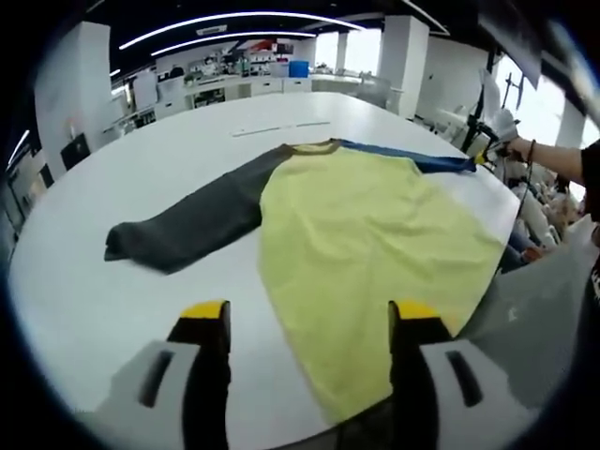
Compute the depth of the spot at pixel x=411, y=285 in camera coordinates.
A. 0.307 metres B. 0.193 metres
B
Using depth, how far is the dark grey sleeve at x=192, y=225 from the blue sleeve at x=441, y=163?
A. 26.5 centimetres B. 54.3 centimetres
B
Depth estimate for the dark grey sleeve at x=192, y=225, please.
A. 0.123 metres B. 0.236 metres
B
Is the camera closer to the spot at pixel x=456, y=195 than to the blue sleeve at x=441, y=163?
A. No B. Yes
B
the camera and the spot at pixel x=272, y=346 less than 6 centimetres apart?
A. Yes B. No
B
